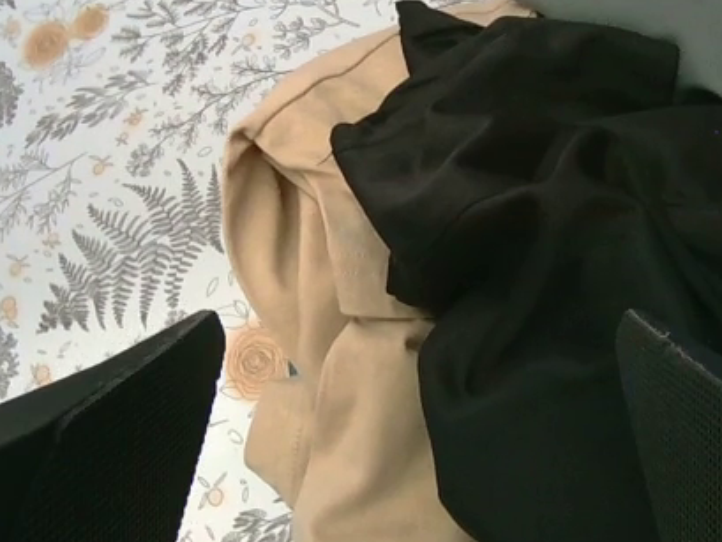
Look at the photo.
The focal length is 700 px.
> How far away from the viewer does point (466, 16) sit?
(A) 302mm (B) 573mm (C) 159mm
(A) 302mm
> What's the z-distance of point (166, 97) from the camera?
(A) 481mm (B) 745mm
(A) 481mm
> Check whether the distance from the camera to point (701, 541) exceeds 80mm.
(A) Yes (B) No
(A) Yes
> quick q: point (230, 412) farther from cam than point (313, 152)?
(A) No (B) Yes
(B) Yes
